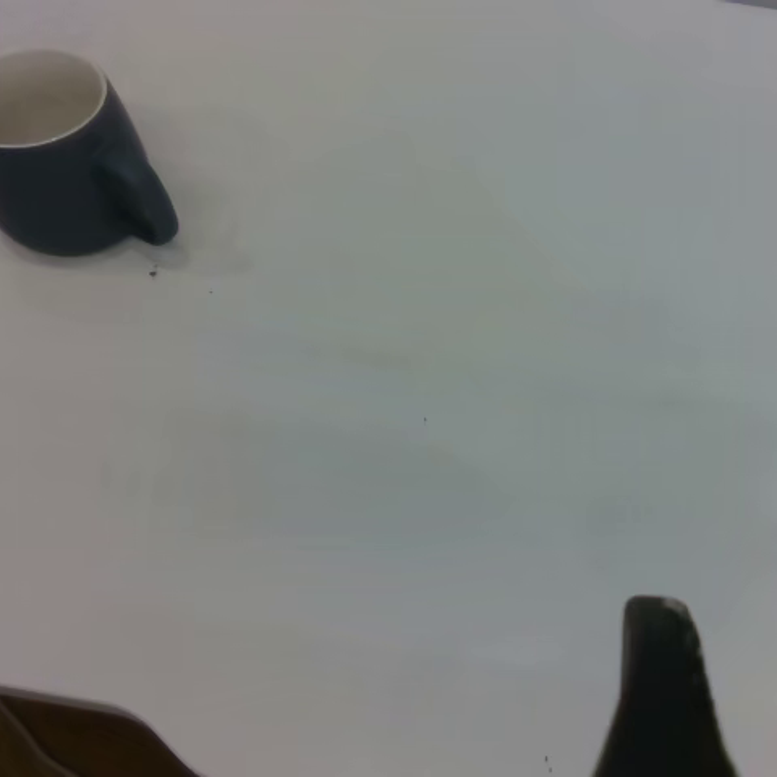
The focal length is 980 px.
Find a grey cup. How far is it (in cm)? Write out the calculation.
Location: (60, 154)
Endpoints: (82, 59), (82, 254)
Size in pixels = 254 - 59 = 195 px
True size ≈ 10.8 cm
Depth = focal length * true size / size in pixels = 980 * 10.8 / 195 = 54.3 cm
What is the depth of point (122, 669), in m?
0.460
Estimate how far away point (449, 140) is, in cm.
64.9
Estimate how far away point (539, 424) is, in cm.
54.0
